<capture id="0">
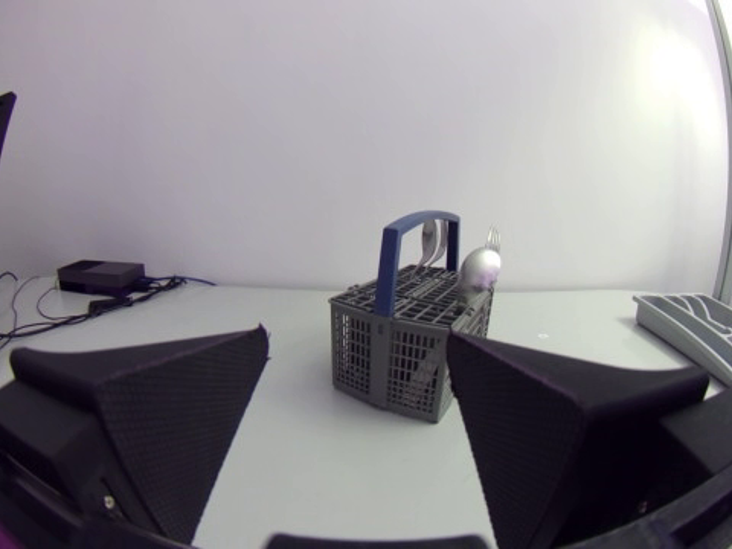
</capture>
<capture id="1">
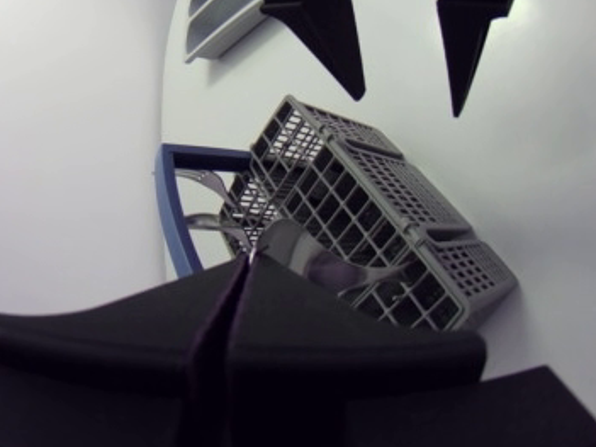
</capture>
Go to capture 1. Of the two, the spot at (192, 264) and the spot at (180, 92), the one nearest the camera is the spot at (192, 264).
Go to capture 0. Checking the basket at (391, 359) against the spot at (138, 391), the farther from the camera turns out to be the basket at (391, 359).
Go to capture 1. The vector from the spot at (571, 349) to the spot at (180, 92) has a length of 31 inches.
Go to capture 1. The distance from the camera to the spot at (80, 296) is 25 inches.
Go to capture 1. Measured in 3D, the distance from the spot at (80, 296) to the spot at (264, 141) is 22 inches.
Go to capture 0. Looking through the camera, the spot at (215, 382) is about 3 inches away.
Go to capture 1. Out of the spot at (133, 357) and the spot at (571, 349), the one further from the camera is the spot at (571, 349).
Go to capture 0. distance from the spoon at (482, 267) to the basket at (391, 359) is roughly 6 inches
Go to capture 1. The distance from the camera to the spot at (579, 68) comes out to 9 inches.
